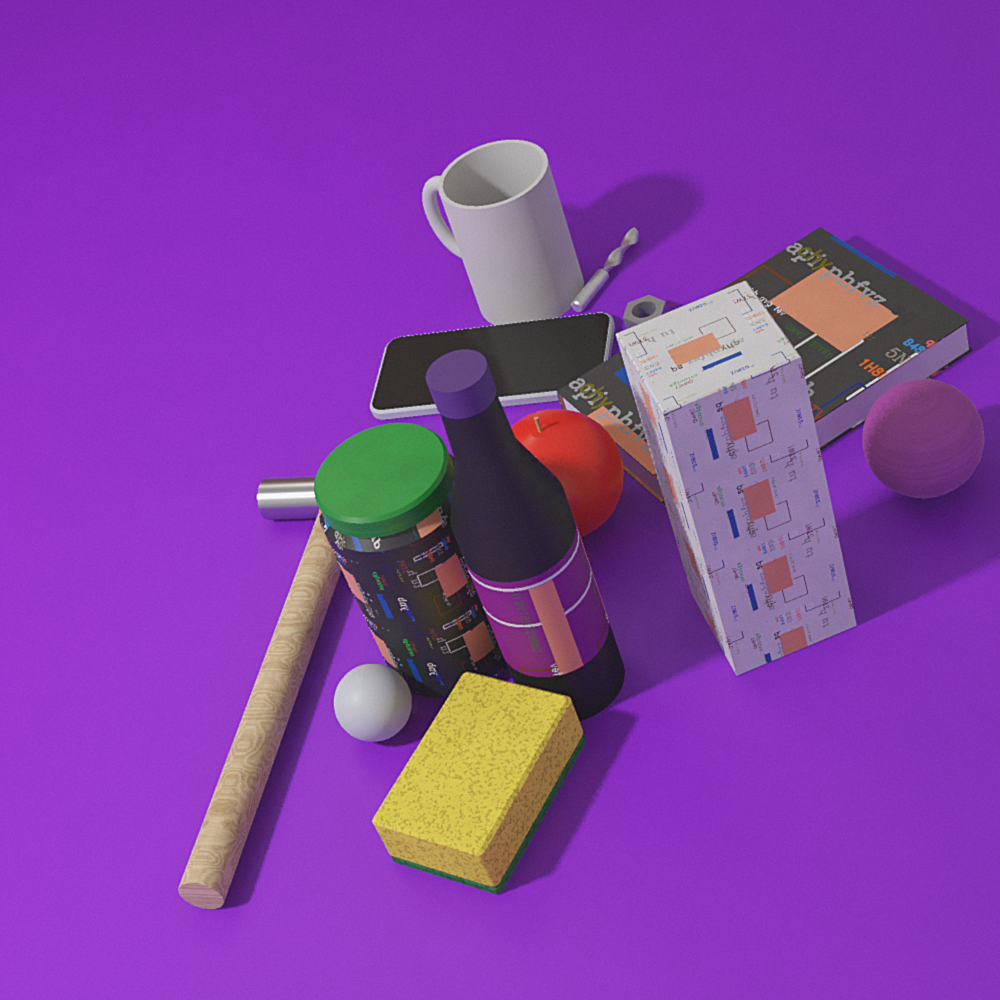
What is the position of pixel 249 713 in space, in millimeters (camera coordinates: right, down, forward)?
(-140, 119, 1059)

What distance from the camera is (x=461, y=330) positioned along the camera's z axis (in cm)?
128.3

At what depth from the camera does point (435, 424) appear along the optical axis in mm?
1233

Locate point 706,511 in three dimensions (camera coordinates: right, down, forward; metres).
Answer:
(0.102, 0.006, 0.935)

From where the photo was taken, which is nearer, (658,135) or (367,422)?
(367,422)

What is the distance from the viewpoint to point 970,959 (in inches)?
34.05

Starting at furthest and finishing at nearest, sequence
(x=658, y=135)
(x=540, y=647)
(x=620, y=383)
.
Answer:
(x=658, y=135), (x=620, y=383), (x=540, y=647)

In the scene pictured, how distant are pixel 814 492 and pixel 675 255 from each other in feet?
1.254

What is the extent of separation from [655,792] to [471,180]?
480 mm

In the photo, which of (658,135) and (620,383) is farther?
(658,135)

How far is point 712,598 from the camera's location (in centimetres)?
98.5

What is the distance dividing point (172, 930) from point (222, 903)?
0.103 ft

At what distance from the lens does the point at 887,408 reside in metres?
1.042

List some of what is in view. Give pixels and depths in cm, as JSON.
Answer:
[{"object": "hammer", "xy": [264, 699], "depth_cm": 106.3}, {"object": "jar", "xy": [406, 555], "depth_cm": 97.7}]

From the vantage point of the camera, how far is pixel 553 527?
93.8 cm

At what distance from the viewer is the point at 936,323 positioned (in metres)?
1.138

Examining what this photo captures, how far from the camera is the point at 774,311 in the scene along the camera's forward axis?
118.5cm

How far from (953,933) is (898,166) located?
60.3 cm
